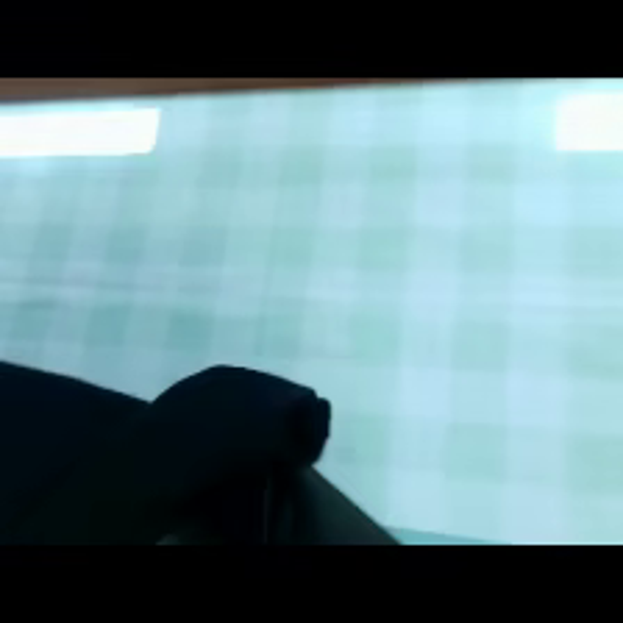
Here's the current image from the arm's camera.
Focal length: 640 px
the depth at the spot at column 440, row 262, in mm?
499
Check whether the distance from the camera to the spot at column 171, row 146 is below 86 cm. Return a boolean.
True
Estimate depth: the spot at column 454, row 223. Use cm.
50.4
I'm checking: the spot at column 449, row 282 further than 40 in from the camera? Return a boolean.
False
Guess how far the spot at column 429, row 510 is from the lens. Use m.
0.448
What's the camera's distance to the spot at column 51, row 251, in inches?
23.9
